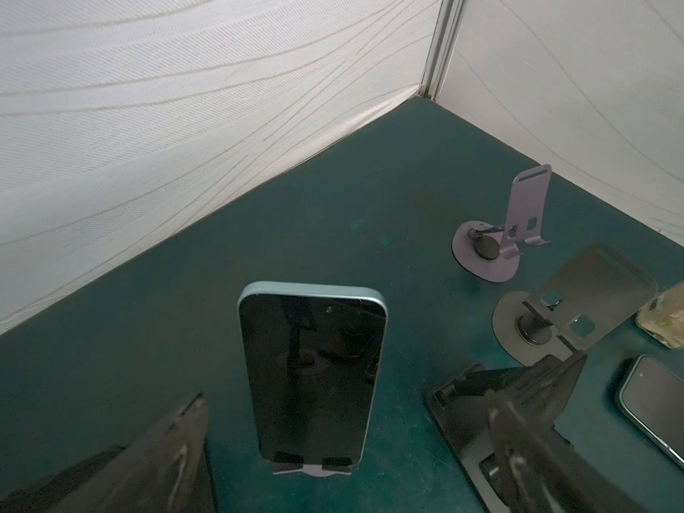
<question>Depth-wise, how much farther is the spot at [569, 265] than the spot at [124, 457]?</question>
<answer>18.9 cm</answer>
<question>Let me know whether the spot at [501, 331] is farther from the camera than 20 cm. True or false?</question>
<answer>true</answer>
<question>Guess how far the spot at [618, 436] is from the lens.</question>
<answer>26.7 cm</answer>
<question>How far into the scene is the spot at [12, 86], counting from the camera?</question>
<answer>20.1 cm</answer>
